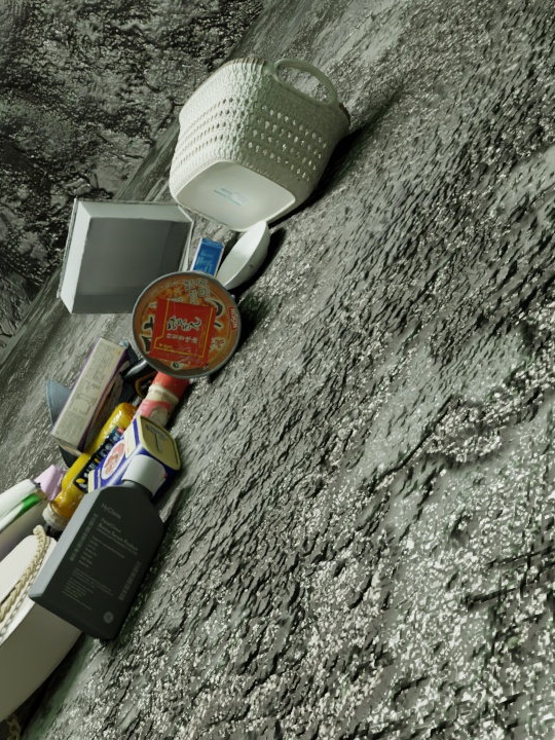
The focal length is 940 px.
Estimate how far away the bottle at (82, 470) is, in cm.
118.8
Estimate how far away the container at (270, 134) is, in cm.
120.7
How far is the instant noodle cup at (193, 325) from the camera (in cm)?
111.5
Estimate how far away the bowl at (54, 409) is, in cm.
141.6
